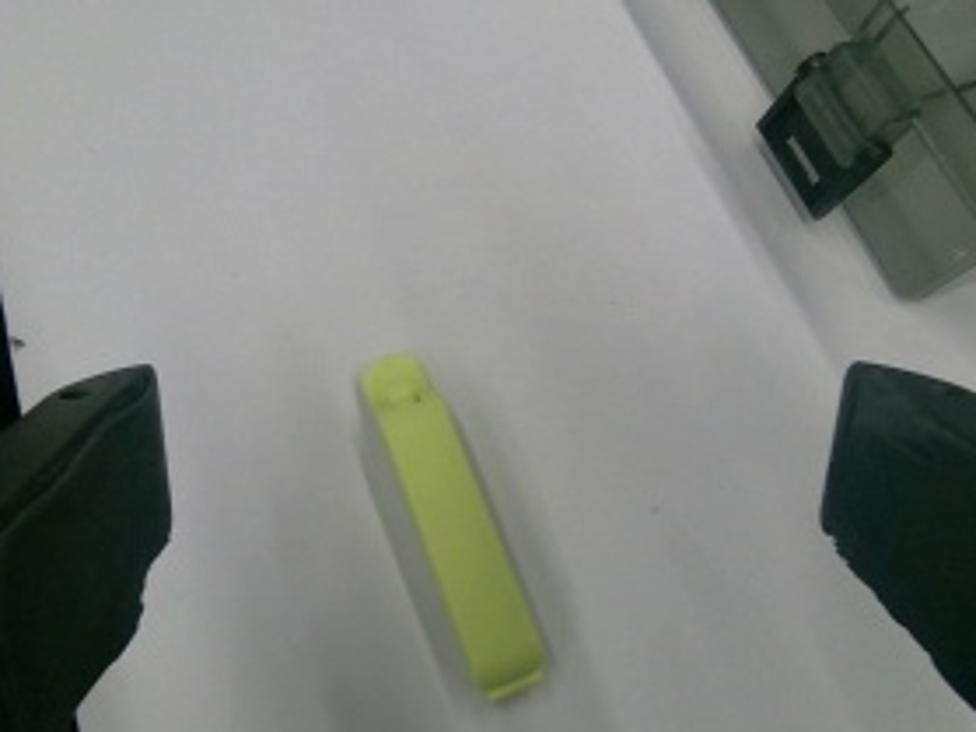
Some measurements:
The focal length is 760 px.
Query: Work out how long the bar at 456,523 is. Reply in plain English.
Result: It comes to about 66mm.
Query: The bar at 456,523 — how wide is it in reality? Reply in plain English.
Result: 14mm, roughly.
